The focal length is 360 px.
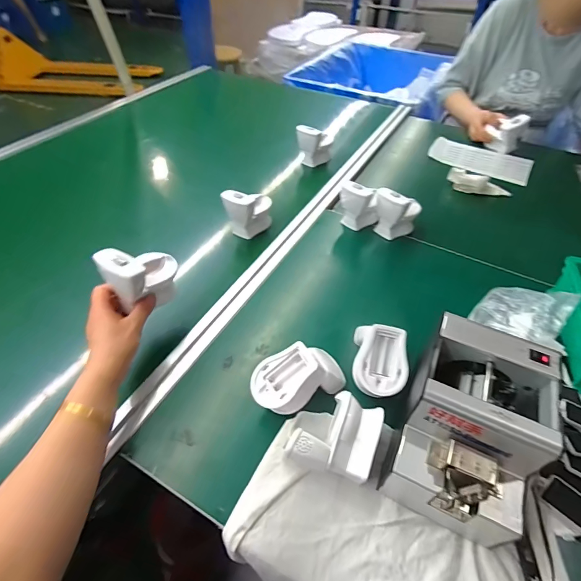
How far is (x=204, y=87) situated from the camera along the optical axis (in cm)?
185.2

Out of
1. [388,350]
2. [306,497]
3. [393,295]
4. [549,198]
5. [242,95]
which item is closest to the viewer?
[306,497]

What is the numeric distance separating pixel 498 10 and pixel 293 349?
3.712ft

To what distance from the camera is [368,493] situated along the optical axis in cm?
41.1

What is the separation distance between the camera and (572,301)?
1.676 feet

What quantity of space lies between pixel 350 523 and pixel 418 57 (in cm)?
204.7

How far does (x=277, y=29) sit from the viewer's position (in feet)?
7.717

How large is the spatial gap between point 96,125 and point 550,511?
138.1cm

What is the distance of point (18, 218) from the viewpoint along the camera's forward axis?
1011 millimetres

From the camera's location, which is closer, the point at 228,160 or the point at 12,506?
the point at 12,506

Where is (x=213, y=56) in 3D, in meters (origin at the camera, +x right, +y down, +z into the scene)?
(-0.384, -1.165, 1.772)

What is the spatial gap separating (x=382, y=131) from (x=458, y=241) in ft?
1.289

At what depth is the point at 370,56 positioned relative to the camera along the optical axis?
1.671 meters

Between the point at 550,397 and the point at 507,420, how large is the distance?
6.7cm

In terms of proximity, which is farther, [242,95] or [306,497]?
[242,95]

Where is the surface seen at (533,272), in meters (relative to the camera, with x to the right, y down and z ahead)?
(0.558, -0.042, 0.816)

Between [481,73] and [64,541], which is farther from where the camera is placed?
[481,73]

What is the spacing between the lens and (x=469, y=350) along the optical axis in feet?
1.320

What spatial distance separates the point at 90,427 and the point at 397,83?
6.465 feet

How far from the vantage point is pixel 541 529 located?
1.264 ft

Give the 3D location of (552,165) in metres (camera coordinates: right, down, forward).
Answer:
(0.663, -0.317, 0.900)

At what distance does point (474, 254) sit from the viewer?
2.848 feet

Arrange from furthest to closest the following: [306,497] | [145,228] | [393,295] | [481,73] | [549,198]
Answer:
[145,228], [481,73], [549,198], [393,295], [306,497]
